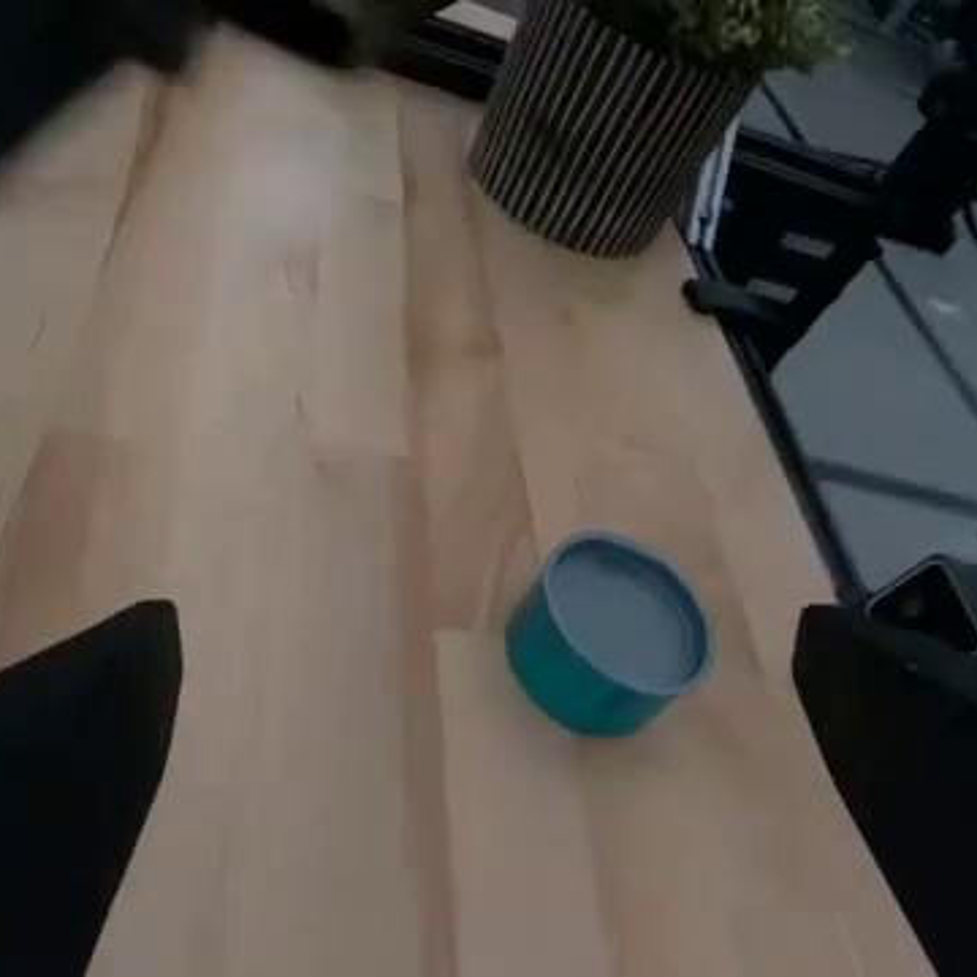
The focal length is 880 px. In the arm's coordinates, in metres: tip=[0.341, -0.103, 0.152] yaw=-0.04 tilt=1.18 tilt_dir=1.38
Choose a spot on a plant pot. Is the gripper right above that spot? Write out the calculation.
Plant pot: pixel (595, 123)
Where the gripper would land: below the image
Gap right in the image ≈ 0.102 m
Gap up in the image ≈ 0.393 m
Image right, in the arm's axes = (cos(yaw), sin(yaw)) = (cos(-0.04), sin(-0.04)) = (0.999, -0.040)
Image up, in the arm's axes = (-sin(yaw), cos(yaw)) = (0.040, 0.999)
Move = gap right * image right + gap up * image up = 0.102 * (0.999, -0.040) + 0.393 * (0.040, 0.999) = (0.118, 0.389) m
New position = tip + move = (0.341, -0.103) + (0.118, 0.389) = (0.459, 0.286) m
Length of the move = sqrt(0.118^2 + 0.389^2) = 0.407 m
Lined up (within 0.02 m)? 0.407 >= 0.02, so no
